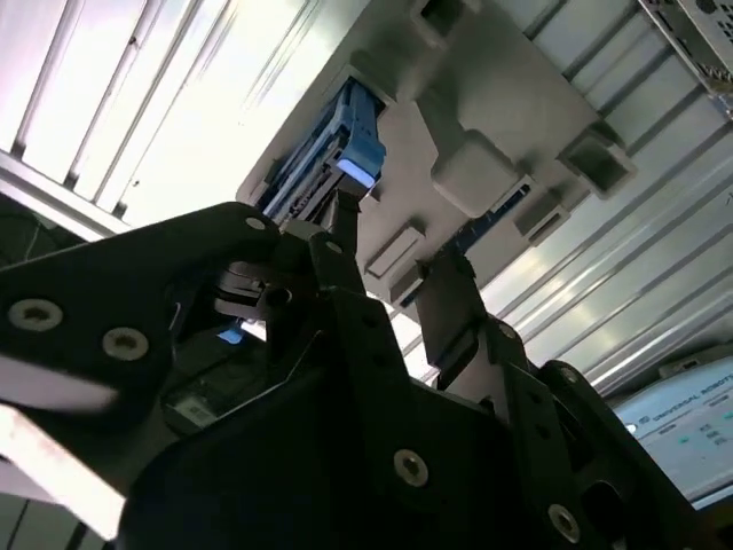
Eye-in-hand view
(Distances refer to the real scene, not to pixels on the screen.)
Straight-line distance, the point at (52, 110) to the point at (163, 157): 8 centimeters.
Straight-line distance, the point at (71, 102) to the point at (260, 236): 31 centimeters.
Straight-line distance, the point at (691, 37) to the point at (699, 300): 24 centimeters.
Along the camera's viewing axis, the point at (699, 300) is 41 centimeters out.
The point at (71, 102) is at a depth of 32 centimeters.
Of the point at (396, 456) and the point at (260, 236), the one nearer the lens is the point at (396, 456).
